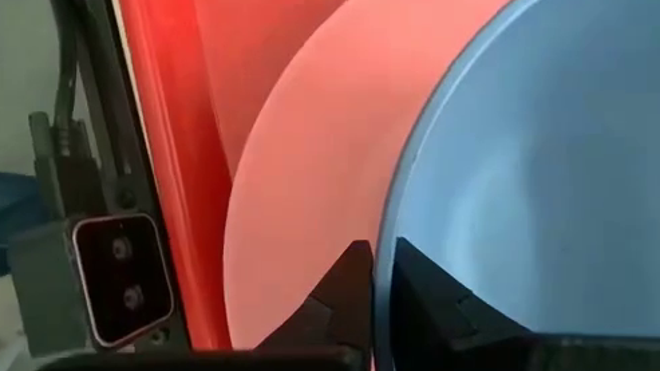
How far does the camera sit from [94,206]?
15.5cm

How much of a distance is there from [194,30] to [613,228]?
167mm

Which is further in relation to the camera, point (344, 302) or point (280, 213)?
point (280, 213)

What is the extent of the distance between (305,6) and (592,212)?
0.417ft

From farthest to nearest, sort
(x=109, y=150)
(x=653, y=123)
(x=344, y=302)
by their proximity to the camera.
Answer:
(x=109, y=150) → (x=653, y=123) → (x=344, y=302)

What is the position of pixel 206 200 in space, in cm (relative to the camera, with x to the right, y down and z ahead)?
(-4.8, 0.6, 17.1)

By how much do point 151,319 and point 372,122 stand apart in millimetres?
106

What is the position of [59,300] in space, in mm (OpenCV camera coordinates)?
(-83, 35, 133)

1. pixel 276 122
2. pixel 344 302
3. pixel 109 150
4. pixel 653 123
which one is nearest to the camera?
pixel 344 302

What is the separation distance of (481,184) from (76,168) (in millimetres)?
138

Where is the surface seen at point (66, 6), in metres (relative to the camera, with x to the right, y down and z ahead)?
(-0.108, -0.074, 0.177)

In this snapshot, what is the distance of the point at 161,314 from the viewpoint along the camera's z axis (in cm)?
15.7

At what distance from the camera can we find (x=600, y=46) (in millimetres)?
104

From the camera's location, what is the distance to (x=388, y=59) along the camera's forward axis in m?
0.158

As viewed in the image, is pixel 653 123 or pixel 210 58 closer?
pixel 653 123

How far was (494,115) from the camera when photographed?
0.112 meters

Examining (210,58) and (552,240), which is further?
(210,58)

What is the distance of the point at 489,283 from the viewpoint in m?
0.128

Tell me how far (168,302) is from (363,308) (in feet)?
0.377

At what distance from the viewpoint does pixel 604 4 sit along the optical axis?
3.69 inches

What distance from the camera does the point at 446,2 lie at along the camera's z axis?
0.501 feet

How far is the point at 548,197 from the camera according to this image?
0.418 ft

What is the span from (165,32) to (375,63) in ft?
0.272
